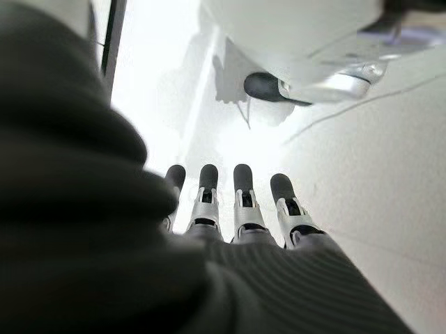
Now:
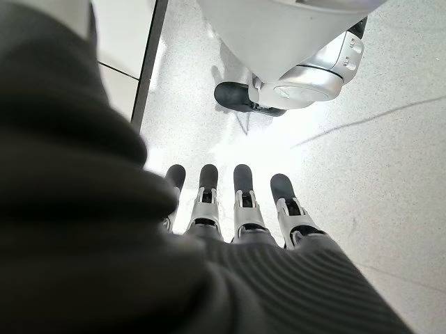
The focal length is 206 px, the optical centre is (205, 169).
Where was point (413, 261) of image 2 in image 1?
[375, 231]
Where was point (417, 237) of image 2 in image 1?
[378, 208]
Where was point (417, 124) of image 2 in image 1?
[378, 98]
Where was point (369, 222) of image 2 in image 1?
[332, 194]
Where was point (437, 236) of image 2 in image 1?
[399, 207]
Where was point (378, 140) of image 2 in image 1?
[340, 116]
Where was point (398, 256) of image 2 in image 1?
[360, 226]
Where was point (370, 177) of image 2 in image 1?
[333, 151]
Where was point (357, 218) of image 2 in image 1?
[321, 191]
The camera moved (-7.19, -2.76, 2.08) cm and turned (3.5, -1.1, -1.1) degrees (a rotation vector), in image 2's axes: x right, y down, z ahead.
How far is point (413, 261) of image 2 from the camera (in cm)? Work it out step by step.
Match in image 1: (375, 231)
Lens distortion: too large to triangulate
Depth: about 56.0 cm
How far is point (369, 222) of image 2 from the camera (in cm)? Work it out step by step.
Match in image 1: (332, 194)
Lens distortion: small
Without the rotation = (332, 194) rotated by (-3.5, 1.1, 1.1) degrees = (338, 210)
Parallax in x = 338 - 369 = -31 px
Pixels from centre = 338 - 205 = 133 px
Depth = (focal length * move right - pixels from centre * move ahead) / parallax = (206 * (-7.19) - 133 * 2.08) / (-31) = (-1481.14 - 276.64) / (-31) = -1757.78 / (-31) = 56.7 cm
